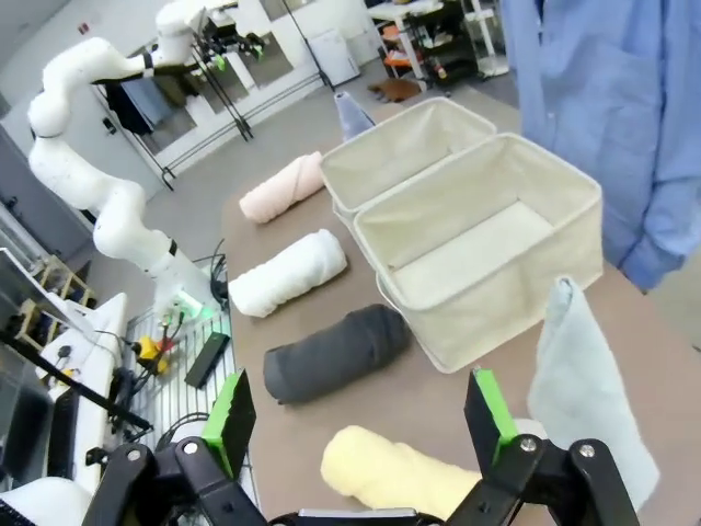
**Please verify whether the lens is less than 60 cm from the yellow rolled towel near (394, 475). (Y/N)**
Y

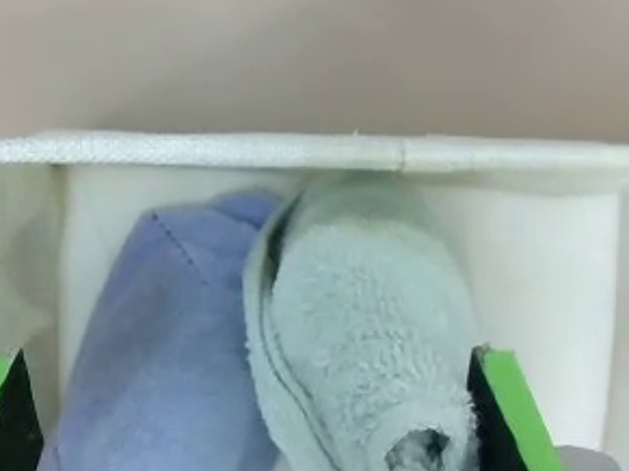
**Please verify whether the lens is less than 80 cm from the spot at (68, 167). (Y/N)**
Y

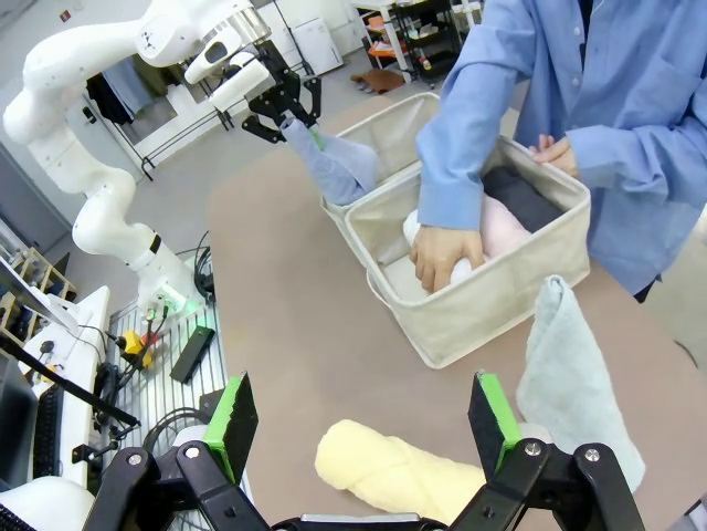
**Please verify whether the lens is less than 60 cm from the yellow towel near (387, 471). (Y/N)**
Y

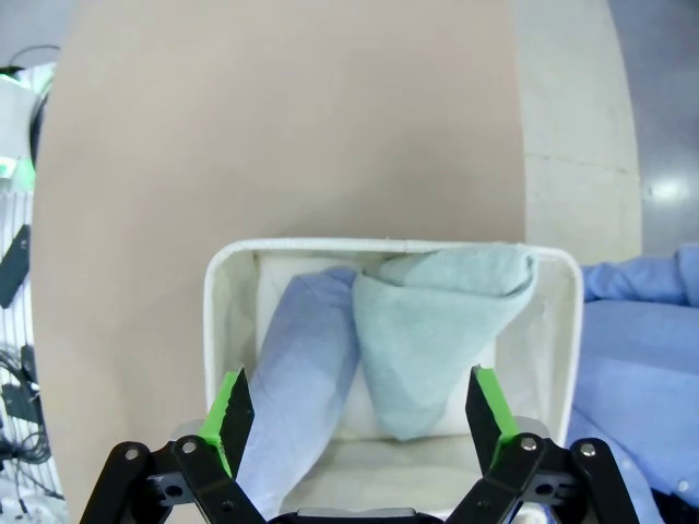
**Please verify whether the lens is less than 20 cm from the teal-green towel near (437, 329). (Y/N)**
N

